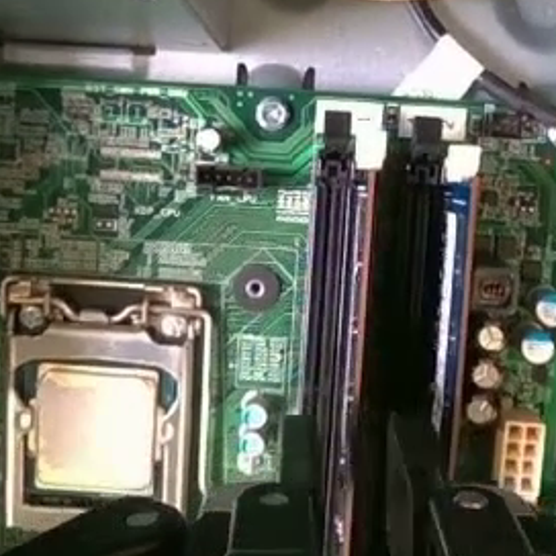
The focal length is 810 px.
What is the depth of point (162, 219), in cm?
20.2
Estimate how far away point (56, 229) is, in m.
0.20
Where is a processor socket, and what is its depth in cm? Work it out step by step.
Pixel: (109, 397)
Opposite edges: (8, 404), (209, 396)
Size in pixels = sqrt((209 - 8)^2 + (404 - 396)^2) = 201 px
Real size ≈ 5.0 cm
Depth = focal length * real size / size in pixels = 810 * 5.0 / 201 = 20.1 cm
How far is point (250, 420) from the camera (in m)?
0.20
